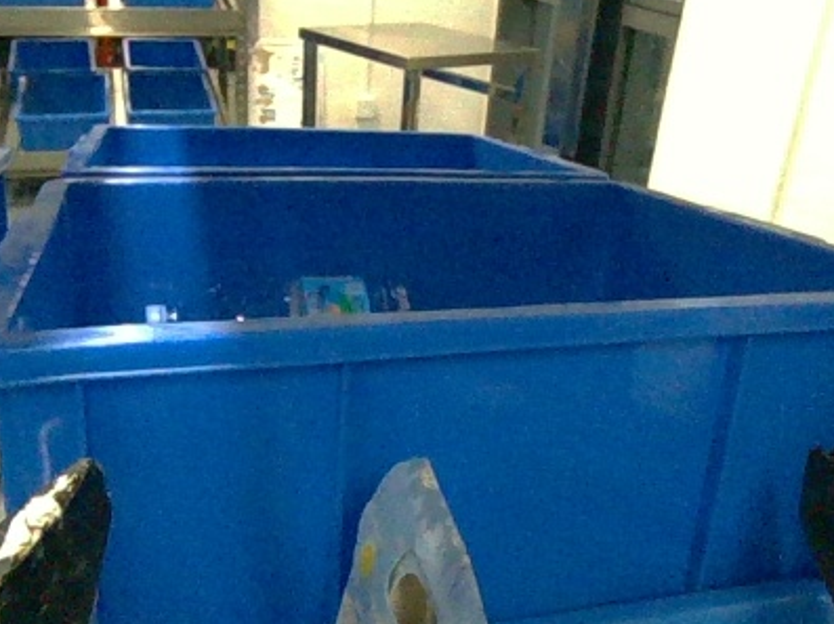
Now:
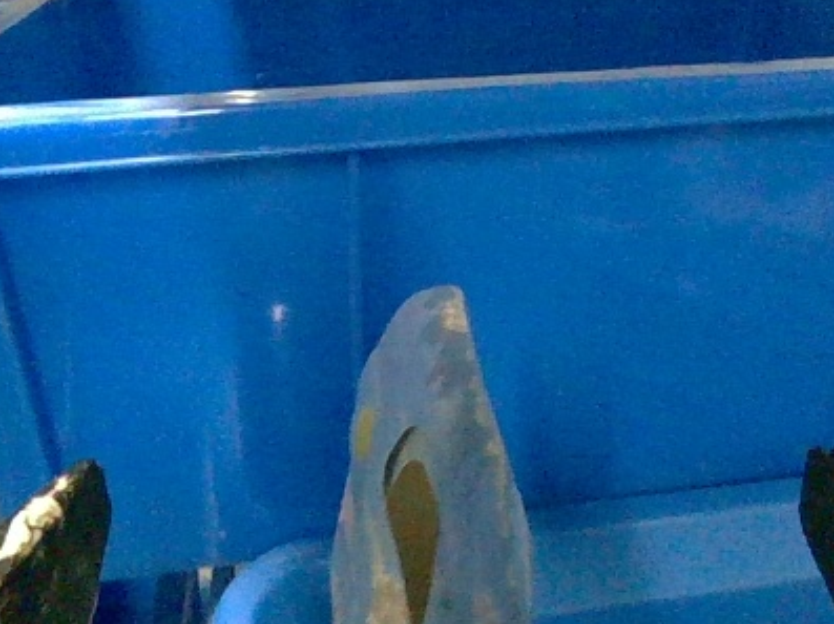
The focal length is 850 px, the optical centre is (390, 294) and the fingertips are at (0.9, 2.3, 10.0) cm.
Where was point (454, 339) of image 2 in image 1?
[431, 493]
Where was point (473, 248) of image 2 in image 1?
[423, 432]
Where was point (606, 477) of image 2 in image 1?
[516, 602]
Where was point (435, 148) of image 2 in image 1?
[404, 360]
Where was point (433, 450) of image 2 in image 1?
[425, 565]
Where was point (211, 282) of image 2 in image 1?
[236, 458]
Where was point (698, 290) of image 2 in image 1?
[577, 463]
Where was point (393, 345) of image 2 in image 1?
[386, 498]
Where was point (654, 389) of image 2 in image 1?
[549, 534]
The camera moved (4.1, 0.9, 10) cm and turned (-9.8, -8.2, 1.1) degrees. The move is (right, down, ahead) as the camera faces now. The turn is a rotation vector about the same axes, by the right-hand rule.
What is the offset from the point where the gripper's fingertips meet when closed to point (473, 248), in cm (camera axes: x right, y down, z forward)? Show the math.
Match in image 1: (423, 432)
Lens distortion: small
With the camera's turn undone = (423, 432) rotated by (9.8, 8.2, -1.1) degrees = (547, 284)
Disparity in x = 547 - 473 = 74 px
Pixels from centre = 547 - 390 = 157 px
Depth = (focal length * move right - pixels from centre * move ahead) / disparity = (850 * 4.1 - 157 * 10) / 74 = (3485 - 1570) / 74 = 1915 / 74 = 25.9 cm
Right of the camera = (x - centre x) * depth / focal length = (473 - 390) * 25.9 / 850 = 2.5 cm
Down from the camera = (y - centre y) * depth / focal length = (248 - 294) * 25.9 / 850 = -1.4 cm
From the fingertips = (right, down, depth) - fingertips = (2.5, -1.4, 25.9) - (0.9, 2.3, 10.0) = (1.6, -3.7, 15.9) cm
Between the fingers? no
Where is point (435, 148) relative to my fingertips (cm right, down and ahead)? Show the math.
Match in image 1: (404, 360)
Lens distortion: small
With the camera's turn undone = (404, 360) rotated by (9.8, 8.2, -1.1) degrees = (527, 212)
Disparity in x = 527 - 435 = 92 px
Pixels from centre = 527 - 390 = 137 px
Depth = (focal length * move right - pixels from centre * move ahead) / disparity = (850 * 4.1 - 137 * 10) / 92 = (3485 - 1370) / 92 = 2115 / 92 = 23.0 cm
Right of the camera = (x - centre x) * depth / focal length = (435 - 390) * 23.0 / 850 = 1.2 cm
Down from the camera = (y - centre y) * depth / focal length = (148 - 294) * 23.0 / 850 = -4.0 cm
From the fingertips = (right, down, depth) - fingertips = (1.2, -4.0, 23.0) - (0.9, 2.3, 10.0) = (0.3, -6.3, 13.0) cm
Between the fingers? no
